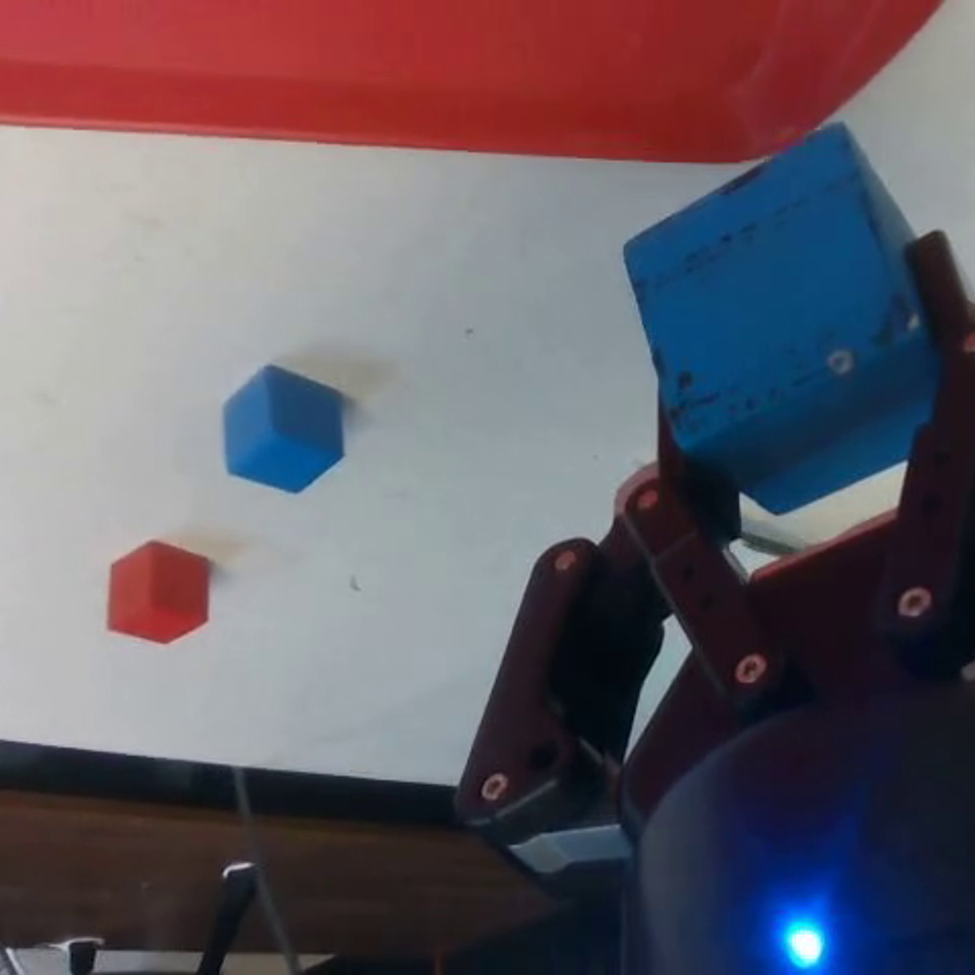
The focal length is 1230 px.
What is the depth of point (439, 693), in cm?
69.0
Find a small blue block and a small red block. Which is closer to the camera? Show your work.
Small blue block: at (283, 427), depth ≈ 41.1 cm
Small red block: at (161, 590), depth ≈ 50.0 cm
Depths: 41.1 < 50.0
Answer: small blue block
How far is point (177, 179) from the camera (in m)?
0.347
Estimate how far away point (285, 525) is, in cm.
51.2
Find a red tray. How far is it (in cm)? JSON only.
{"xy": [441, 70], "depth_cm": 32.4}
